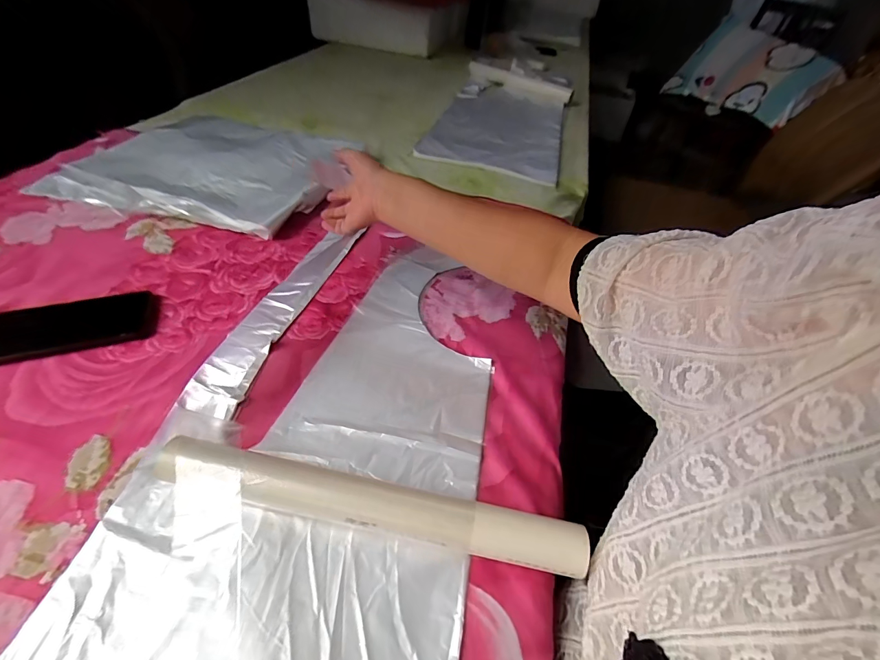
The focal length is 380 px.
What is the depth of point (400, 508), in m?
0.309
